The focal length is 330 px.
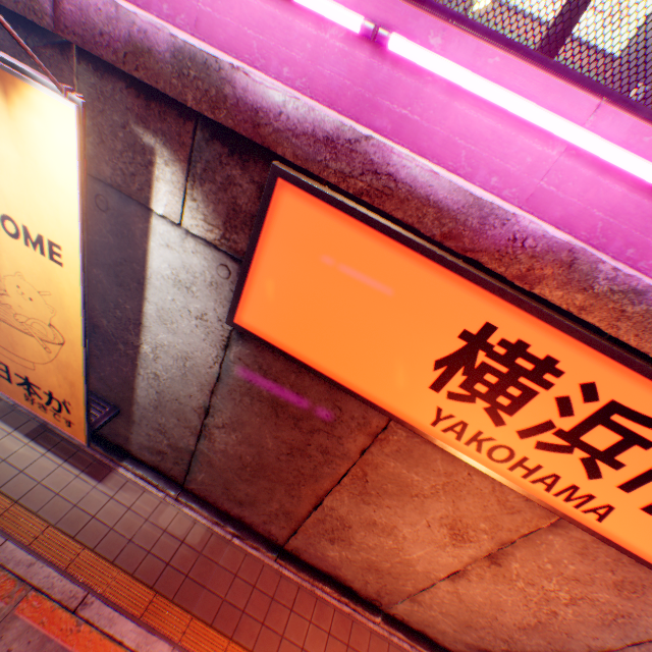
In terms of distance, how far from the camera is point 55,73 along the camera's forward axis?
9.37 feet

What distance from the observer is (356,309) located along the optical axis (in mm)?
2875

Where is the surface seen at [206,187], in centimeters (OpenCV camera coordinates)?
(-106, -123, 289)

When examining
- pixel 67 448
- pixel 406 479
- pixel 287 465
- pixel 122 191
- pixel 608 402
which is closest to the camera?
pixel 608 402

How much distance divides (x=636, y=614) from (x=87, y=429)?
7084mm

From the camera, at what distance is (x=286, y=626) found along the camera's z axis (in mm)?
5039

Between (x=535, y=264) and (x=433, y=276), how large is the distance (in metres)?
0.67

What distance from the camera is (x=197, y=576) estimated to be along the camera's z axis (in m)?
5.07

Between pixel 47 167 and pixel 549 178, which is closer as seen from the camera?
pixel 549 178

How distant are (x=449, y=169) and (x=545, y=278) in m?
1.10

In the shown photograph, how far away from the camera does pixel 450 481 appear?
3.68m

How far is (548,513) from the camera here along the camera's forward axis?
3426mm

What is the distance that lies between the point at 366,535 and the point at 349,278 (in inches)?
154

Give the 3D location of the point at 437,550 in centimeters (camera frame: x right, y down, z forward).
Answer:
(148, 297, 432)

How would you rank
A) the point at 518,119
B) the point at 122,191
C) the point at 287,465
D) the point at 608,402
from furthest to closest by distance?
the point at 287,465, the point at 122,191, the point at 608,402, the point at 518,119

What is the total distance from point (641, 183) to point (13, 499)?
26.9ft

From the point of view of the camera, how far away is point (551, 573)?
386 cm

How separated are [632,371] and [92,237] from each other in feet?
17.1

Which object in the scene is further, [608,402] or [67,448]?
[67,448]

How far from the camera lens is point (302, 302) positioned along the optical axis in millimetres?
3016

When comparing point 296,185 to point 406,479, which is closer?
point 296,185

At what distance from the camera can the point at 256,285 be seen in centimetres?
309

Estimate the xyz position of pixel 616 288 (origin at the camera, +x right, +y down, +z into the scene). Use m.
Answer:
(1.91, -0.24, 2.14)
